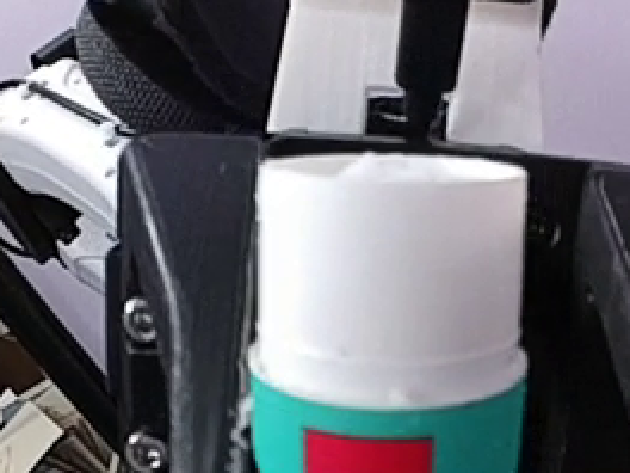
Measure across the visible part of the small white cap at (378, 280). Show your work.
Actual size: about 2.0 cm
Edge pixels: (259, 279), (522, 282)
Size in pixels = sqrt((522 - 259)^2 + (282 - 279)^2) = 263 px
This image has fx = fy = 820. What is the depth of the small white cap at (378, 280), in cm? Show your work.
Depth = focal length * actual size / size in pixels = 820 * 2.0 / 263 = 6.2 cm
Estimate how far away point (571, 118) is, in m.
0.572
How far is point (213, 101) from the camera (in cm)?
20.0
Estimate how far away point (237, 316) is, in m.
0.086
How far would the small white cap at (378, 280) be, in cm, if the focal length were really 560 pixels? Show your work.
Depth = focal length * actual size / size in pixels = 560 * 2.0 / 263 = 4.3 cm
